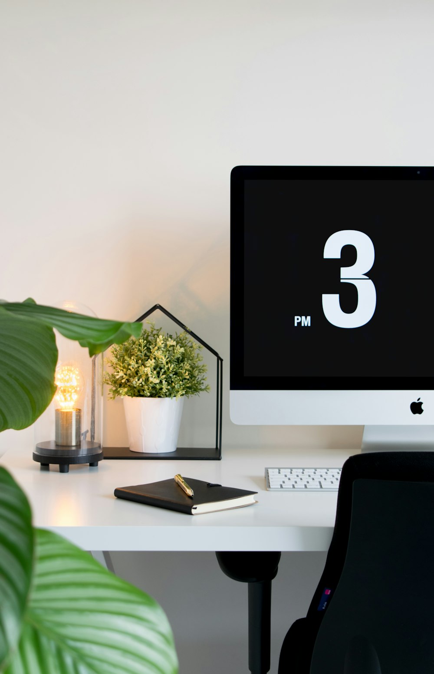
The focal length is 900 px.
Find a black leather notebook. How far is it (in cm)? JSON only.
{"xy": [187, 503], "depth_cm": 122.9}
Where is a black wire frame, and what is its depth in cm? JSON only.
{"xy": [181, 449], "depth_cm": 161.0}
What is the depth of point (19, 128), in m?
1.69
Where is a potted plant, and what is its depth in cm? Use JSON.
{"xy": [155, 385], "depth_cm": 153.8}
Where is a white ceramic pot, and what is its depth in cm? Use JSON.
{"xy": [153, 423], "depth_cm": 155.1}
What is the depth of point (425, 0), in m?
1.70
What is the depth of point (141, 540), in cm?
117.5
